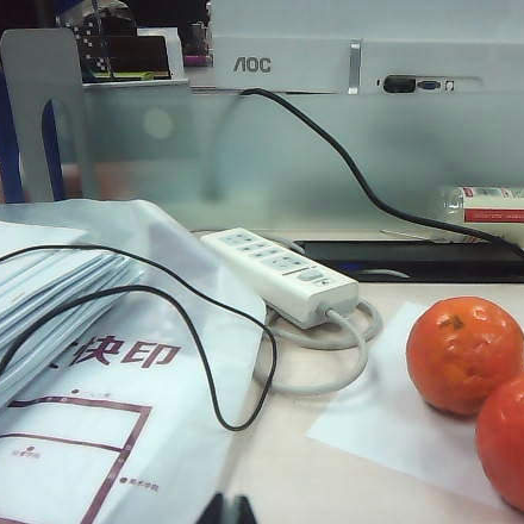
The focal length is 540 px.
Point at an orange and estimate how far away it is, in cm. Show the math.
Position in the image: (467, 345)
Opposite edges: (418, 390), (506, 313)
Size in the image = sqrt((506 - 418)^2 + (390 - 313)^2) = 117 px
Real size: about 7.6 cm
Distance from the camera = focal length * real size / size in the image = 540 * 7.6 / 117 = 35.1 cm
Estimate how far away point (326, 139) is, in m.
0.590
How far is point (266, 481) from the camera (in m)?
0.319
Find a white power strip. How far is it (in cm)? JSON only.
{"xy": [298, 286], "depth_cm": 45.3}
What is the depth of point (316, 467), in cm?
32.8
